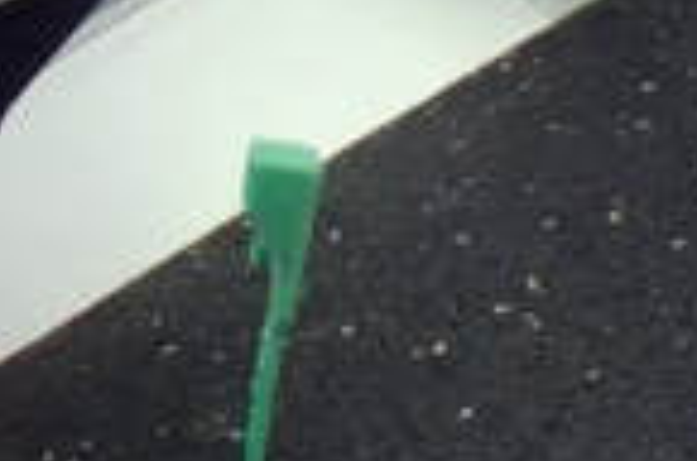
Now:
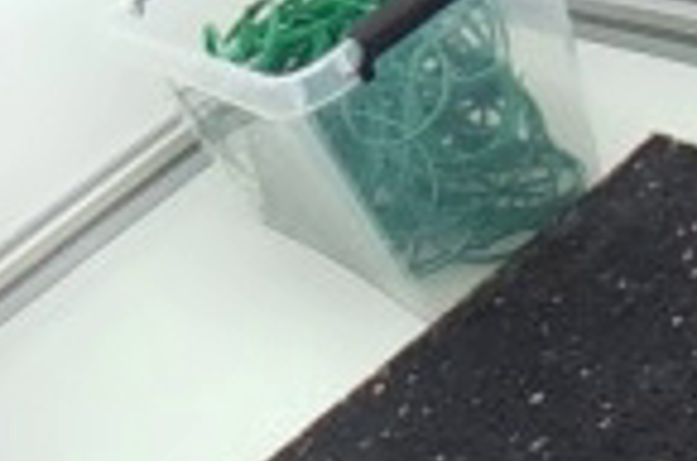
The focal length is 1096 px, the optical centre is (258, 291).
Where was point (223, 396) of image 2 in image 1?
[359, 66]
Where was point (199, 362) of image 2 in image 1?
[339, 37]
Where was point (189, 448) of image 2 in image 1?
[323, 107]
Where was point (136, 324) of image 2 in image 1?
[282, 3]
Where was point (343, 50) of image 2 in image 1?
out of view
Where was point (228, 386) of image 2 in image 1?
[364, 58]
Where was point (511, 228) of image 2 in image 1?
out of view
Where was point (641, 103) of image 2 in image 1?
out of view
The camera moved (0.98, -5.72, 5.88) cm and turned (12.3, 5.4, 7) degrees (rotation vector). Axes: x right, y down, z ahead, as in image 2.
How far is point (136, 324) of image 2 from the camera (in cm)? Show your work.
Same point in image 1: (282, 3)
Lens distortion: too large to triangulate
Depth ≈ 73.8 cm
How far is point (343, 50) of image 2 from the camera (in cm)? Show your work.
Same point in image 1: out of view, so can't triangulate
Depth ≈ 47.5 cm
